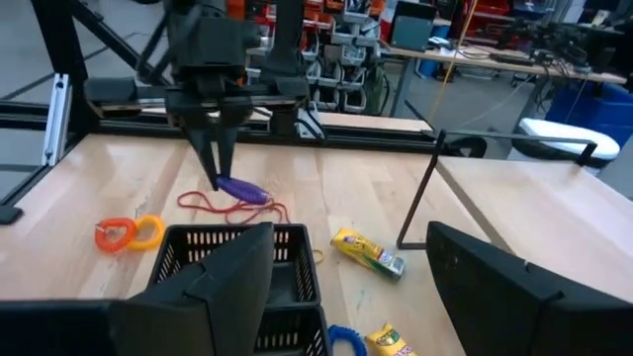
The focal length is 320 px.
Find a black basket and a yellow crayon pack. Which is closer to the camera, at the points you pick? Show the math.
Black basket: pixel (192, 240), depth ≈ 36.1 cm
Yellow crayon pack: pixel (350, 242), depth ≈ 40.6 cm
Compare the depths: 36.1 < 40.6
Closer: black basket
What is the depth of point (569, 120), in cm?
247.7
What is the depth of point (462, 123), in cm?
279.4
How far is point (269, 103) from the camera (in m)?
0.311
